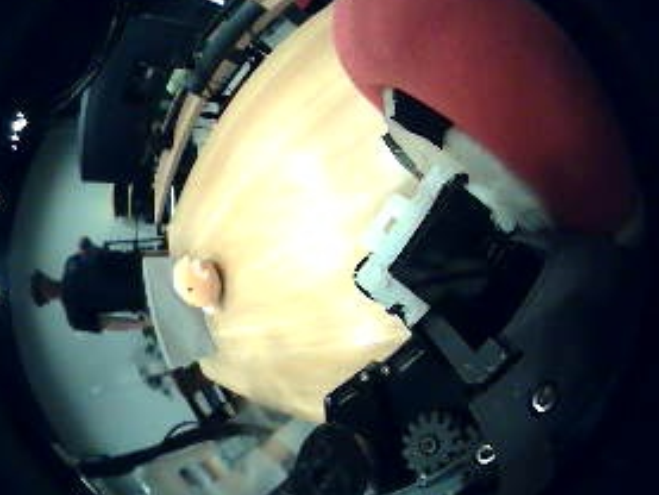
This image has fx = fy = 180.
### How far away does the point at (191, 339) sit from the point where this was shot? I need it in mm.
397

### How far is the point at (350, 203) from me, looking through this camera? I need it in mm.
198

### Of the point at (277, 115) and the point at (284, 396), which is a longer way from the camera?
point at (284, 396)

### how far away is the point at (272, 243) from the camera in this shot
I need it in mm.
272

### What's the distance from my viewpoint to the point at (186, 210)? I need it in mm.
525

